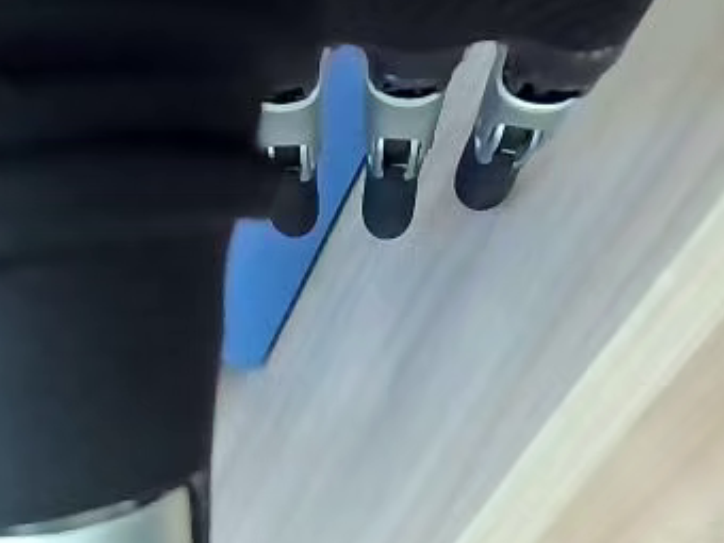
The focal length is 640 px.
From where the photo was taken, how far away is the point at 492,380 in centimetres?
15.8

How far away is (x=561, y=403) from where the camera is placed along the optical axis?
14.1 centimetres

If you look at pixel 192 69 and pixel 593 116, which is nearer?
pixel 192 69

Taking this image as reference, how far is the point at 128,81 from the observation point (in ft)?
0.17

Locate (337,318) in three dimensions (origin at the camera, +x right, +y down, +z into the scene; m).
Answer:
(-0.009, 0.017, 0.239)

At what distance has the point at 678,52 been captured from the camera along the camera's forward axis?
0.472ft

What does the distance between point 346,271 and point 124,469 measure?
0.606ft

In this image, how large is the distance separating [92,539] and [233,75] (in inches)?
1.83

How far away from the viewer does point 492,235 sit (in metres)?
0.18

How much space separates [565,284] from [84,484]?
11.8 cm

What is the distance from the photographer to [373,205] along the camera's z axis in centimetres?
16.5

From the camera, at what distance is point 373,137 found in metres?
0.14

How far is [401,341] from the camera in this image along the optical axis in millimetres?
197

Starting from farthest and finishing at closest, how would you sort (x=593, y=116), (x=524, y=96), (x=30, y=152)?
(x=593, y=116)
(x=524, y=96)
(x=30, y=152)

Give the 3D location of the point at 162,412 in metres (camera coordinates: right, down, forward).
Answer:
(-0.020, 0.014, 0.063)

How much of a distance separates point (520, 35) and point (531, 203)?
3.42 inches

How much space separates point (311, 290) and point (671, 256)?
6.22 inches

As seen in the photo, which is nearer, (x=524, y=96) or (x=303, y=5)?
(x=303, y=5)

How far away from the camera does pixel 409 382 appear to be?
187mm

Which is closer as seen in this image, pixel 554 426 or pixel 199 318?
pixel 199 318

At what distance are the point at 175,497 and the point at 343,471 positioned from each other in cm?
13.8

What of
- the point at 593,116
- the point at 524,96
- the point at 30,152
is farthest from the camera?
the point at 593,116

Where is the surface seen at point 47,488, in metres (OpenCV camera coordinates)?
(-0.030, 0.021, 0.057)
